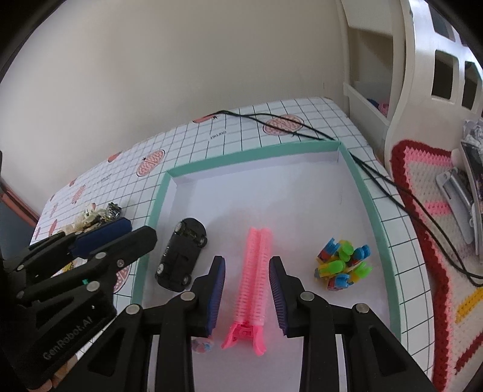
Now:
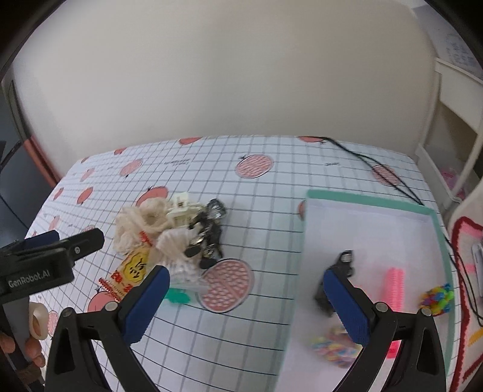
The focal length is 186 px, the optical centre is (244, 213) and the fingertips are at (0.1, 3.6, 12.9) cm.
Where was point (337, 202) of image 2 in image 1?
[206, 171]
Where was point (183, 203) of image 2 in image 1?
[88, 212]
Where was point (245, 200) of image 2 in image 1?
[136, 196]
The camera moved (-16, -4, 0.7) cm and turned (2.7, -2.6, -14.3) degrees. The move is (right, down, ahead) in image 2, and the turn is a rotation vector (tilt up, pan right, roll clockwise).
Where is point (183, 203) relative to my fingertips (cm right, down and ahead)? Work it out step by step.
Same point in image 1: (88, 212)
Lens distortion: too large to triangulate
Estimated depth ~ 23.3 cm
Right of the camera ~ -8.0 cm
Down from the camera ~ -1.2 cm
From the fingertips = (right, down, depth) - fingertips = (-8.0, -1.2, 23.3) - (0.1, 3.6, 12.9) = (-8.1, -4.8, 10.4) cm
Between the fingers? no
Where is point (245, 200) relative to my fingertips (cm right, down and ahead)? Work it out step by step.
Same point in image 1: (136, 196)
Lens distortion: too large to triangulate
Estimated depth ~ 28.0 cm
Right of the camera = (x - centre x) * depth / focal length = (245 - 244) * 28.0 / 186 = 0.2 cm
Down from the camera = (y - centre y) * depth / focal length = (200 - 213) * 28.0 / 186 = -2.0 cm
From the fingertips = (right, down, depth) - fingertips = (0.2, -2.0, 28.0) - (0.1, 3.6, 12.9) = (0.1, -5.6, 15.1) cm
Between the fingers? no
